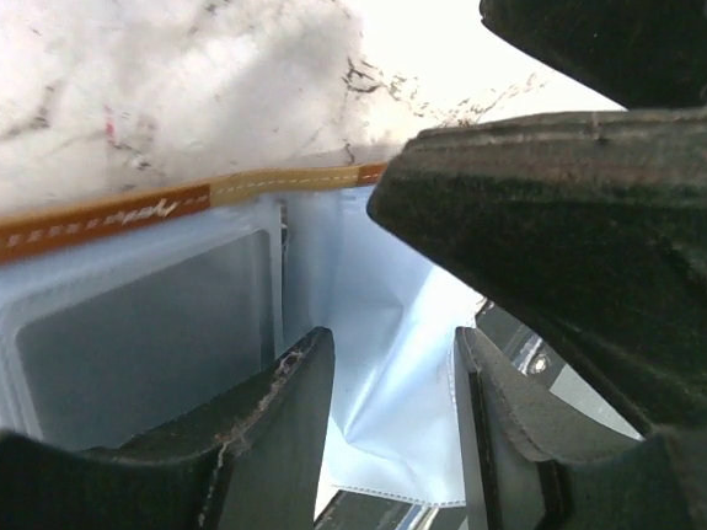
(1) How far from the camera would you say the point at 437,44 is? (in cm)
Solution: 15.6 cm
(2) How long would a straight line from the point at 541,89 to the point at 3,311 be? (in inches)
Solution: 7.4 in
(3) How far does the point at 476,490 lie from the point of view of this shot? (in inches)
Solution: 3.6 in
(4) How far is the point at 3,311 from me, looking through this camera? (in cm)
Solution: 9.2 cm
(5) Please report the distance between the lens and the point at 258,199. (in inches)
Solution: 5.1 in
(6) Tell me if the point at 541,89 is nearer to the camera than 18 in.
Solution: yes
